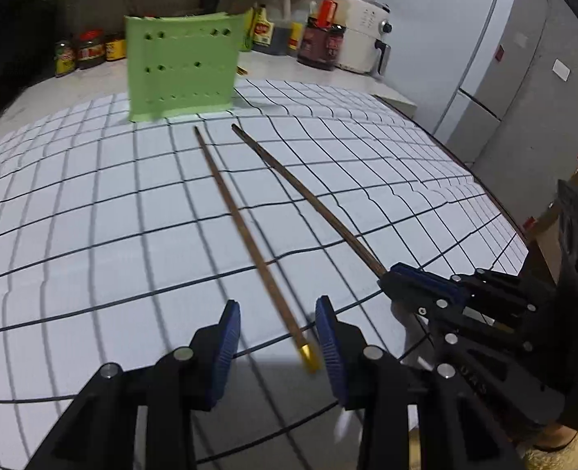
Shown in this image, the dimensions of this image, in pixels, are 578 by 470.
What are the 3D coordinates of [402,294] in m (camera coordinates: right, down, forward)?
(0.074, 0.038, 0.148)

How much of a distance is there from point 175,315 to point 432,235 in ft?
0.767

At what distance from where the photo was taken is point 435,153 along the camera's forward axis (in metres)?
0.395

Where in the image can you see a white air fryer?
(363, 36)

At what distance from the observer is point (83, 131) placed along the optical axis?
0.690ft

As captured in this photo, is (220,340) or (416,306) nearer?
(220,340)

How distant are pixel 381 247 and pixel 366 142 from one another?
0.610ft

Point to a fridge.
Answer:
(481,52)

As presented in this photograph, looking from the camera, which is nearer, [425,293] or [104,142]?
[425,293]

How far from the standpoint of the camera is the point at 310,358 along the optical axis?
12.4cm

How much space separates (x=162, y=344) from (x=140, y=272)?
0.047 m

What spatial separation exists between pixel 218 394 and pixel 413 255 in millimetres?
189

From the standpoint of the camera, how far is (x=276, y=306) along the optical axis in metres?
0.141

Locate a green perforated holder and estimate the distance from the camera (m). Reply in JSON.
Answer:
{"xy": [183, 68], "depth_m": 0.221}

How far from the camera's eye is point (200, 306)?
0.130m

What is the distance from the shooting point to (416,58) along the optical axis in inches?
23.93

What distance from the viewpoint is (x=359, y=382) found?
0.217 ft

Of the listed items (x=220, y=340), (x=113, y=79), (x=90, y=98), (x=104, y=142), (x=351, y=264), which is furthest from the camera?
(x=113, y=79)

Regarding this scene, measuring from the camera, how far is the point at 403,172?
28.9 cm

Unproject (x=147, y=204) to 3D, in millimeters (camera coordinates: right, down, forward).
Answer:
(-105, -24, 166)

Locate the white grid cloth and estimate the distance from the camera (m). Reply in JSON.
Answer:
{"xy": [72, 236], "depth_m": 0.130}
